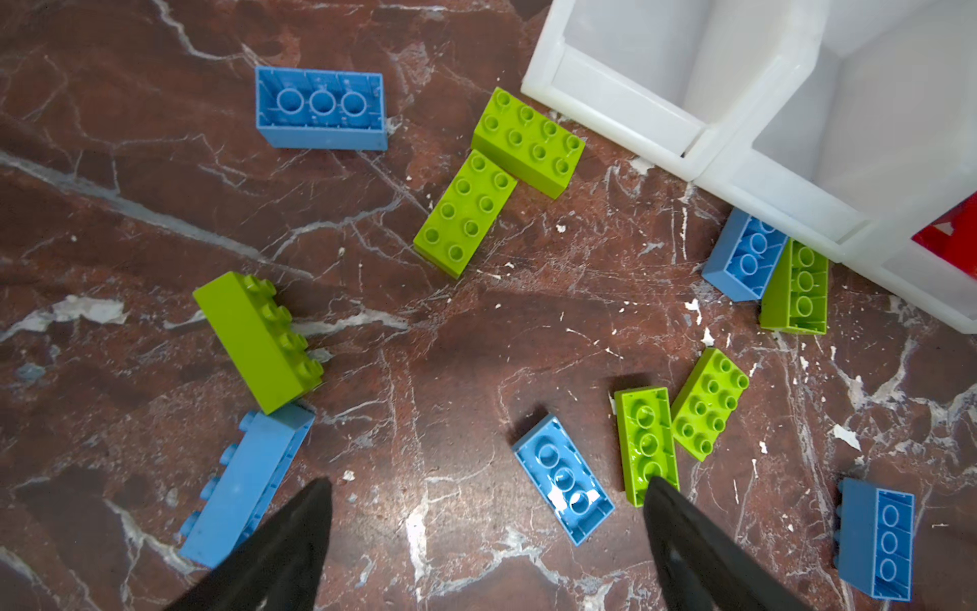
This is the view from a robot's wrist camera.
State the up/down offset of the light blue brick at (x=748, y=251) from the gripper's pointing line in the end effector's frame. In m, please. Up: 0.015 metres
How big is the gap between the gripper tips and the blue lego at (x=547, y=454)? In m, please. 0.124 metres
How far to go forward till I'm level with the light blue brick at (x=748, y=251)? In m, please. 0.156 metres
do i go right to grab the light blue brick at (x=748, y=251)? Yes or no? Yes
